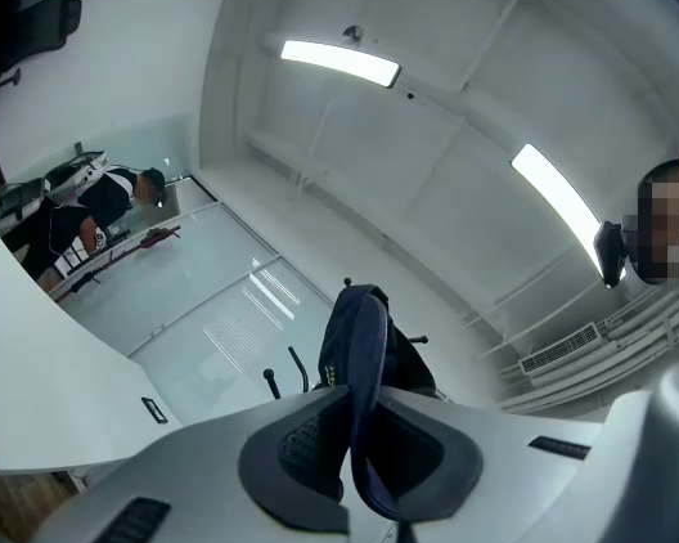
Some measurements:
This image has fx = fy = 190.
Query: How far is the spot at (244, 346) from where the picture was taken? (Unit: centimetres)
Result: 115.4 cm
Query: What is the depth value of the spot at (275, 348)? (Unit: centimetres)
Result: 121.6 cm
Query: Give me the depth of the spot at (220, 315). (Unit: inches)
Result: 48.6 in
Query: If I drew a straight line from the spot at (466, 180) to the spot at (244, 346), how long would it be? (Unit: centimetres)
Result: 207.1 cm
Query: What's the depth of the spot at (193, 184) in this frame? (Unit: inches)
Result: 81.6 in
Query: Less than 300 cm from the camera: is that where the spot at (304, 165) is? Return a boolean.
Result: true
